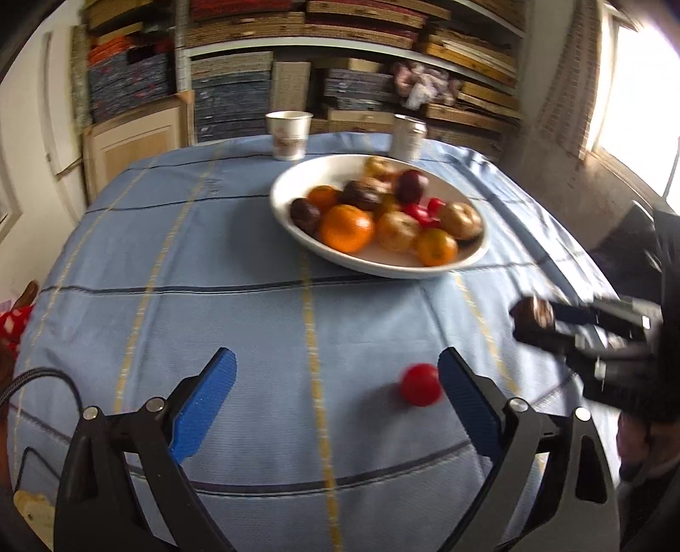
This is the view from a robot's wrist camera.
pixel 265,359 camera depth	180 mm
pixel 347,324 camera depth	207 mm
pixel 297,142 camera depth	406 mm
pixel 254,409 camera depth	154 mm
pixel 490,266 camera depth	276 mm
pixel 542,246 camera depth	304 mm
